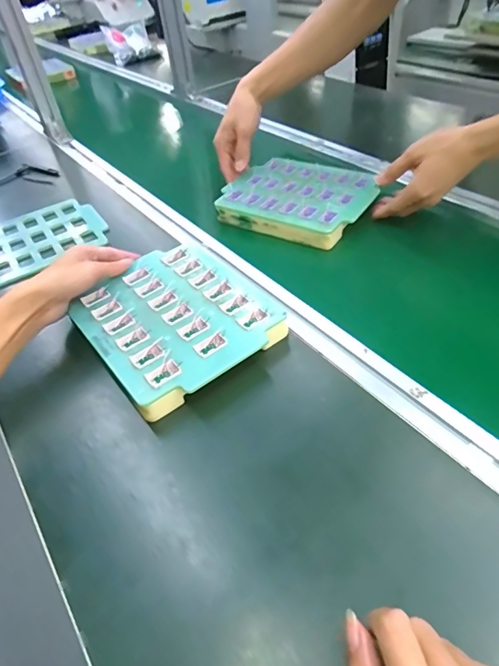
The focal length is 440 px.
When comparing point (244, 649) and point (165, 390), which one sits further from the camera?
point (165, 390)

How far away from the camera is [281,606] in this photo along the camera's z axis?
0.300 m

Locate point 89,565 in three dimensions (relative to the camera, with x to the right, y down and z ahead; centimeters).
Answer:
(-11.9, 17.3, 33.1)

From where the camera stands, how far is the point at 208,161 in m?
1.151

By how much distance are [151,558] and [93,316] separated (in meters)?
0.268

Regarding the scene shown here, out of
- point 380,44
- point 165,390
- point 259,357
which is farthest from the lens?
point 380,44

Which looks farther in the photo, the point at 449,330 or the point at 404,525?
the point at 449,330

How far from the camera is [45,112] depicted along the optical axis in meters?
0.962

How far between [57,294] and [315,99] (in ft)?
3.103

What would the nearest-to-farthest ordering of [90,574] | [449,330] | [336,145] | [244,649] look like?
1. [244,649]
2. [90,574]
3. [449,330]
4. [336,145]

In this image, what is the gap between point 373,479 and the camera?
37.1 cm

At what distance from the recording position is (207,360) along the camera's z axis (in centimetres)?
43.1

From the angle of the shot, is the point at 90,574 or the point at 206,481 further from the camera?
the point at 206,481

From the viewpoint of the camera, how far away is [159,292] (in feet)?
1.673

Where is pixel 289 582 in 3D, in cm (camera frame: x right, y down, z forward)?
(2.8, 17.4, 30.9)

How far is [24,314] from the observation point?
449 mm

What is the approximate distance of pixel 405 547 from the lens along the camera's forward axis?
0.332 metres

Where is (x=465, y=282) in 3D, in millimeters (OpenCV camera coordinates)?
(283, -67, 584)

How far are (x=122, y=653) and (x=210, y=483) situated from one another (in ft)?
0.414

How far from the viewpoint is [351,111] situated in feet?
3.556

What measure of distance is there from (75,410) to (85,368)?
6.2 cm

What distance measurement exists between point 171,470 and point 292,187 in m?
0.483

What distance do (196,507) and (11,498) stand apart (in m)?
0.917
